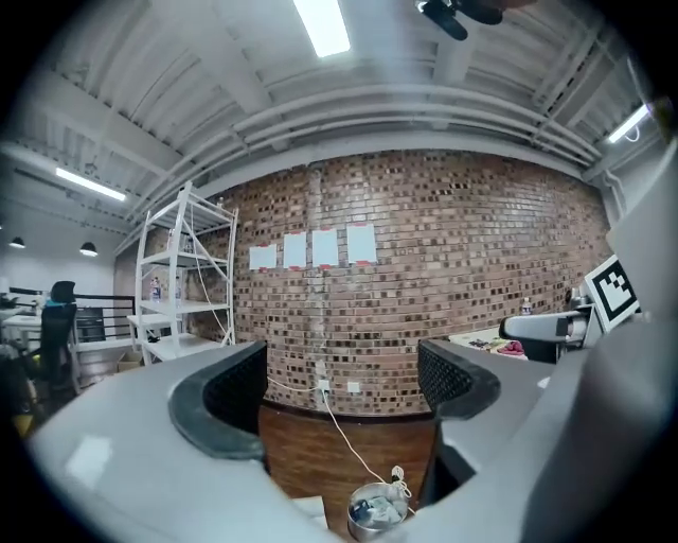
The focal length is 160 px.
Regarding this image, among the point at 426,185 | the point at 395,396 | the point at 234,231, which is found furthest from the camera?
the point at 234,231

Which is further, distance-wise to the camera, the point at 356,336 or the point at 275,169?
the point at 275,169

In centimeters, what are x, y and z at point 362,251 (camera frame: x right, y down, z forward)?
(15.1, -10.6, 121.2)

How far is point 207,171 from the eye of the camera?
4.635 ft

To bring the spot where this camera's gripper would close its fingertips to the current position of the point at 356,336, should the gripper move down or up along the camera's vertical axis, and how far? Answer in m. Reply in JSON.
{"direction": "down", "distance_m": 0.478}

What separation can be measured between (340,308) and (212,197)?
6.937 ft

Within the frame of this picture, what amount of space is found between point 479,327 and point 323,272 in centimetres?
130.5

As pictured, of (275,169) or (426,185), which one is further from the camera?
(275,169)

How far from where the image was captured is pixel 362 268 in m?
1.20

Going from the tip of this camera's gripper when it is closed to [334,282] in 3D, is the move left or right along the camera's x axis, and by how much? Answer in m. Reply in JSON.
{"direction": "left", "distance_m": 0.075}

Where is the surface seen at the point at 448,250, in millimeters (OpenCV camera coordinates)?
(803, -114, 1094)

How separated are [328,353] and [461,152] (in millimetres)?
2186

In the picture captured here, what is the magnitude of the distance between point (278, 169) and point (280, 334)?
1.62m

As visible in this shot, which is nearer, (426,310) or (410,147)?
(426,310)

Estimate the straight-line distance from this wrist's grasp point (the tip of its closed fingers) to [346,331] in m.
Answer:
1.14

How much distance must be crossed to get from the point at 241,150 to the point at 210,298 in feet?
5.40

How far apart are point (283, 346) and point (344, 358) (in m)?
0.53

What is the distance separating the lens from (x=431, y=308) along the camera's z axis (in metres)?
1.07

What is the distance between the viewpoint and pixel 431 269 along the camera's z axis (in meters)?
1.10

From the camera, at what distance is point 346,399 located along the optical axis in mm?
1085

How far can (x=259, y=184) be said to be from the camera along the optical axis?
1504mm

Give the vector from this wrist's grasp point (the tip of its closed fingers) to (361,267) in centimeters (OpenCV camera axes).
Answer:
(13.3, -3.9, 109.0)

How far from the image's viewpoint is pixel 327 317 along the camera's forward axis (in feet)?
3.93

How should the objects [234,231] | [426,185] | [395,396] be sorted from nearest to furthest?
1. [395,396]
2. [426,185]
3. [234,231]

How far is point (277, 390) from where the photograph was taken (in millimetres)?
1193

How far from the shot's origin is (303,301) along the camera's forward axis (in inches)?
49.19

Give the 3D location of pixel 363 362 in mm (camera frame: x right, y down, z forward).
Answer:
(158, 731, 1107)
